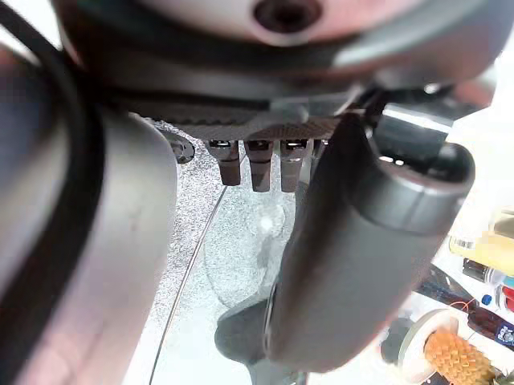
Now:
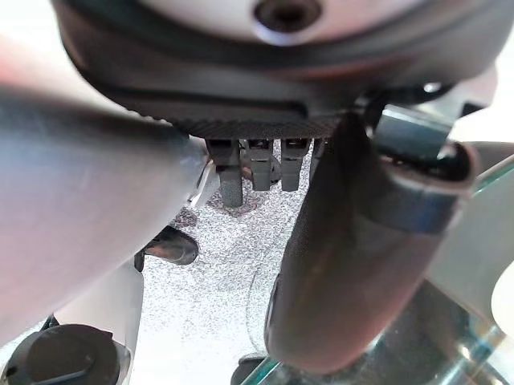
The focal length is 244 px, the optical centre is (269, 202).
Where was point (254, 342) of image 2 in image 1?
[224, 301]
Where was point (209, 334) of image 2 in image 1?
[183, 313]
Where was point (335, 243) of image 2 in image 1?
on the gripper
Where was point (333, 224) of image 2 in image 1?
on the gripper
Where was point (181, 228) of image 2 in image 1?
hidden
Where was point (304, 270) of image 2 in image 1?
on the gripper
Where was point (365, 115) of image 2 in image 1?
on the gripper
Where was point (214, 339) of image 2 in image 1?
[189, 315]
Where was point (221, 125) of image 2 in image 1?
on the gripper
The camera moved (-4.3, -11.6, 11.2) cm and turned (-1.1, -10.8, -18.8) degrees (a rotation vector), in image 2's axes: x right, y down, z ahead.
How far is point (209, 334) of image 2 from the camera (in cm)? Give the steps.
Same point in image 1: (183, 313)
Lens distortion: small
Corrected for the turn = (183, 313) rotated by (1.1, 10.8, 18.8) degrees = (204, 277)
Shift in y = 277 - 334 = -57 px
Pixels from centre = 277 - 202 = 75 px
Depth = (focal length × move down - pixels from centre × move ahead) / shift = (244 × (-11.6) - 75 × 11.2) / (-57) = (-2830.4 - 840) / (-57) = -3670.4 / (-57) = 64.4 cm
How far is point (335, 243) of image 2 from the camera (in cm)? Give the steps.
Same point in image 1: it moves with the camera, so can't triangulate
Estimated depth ≈ 6.8 cm
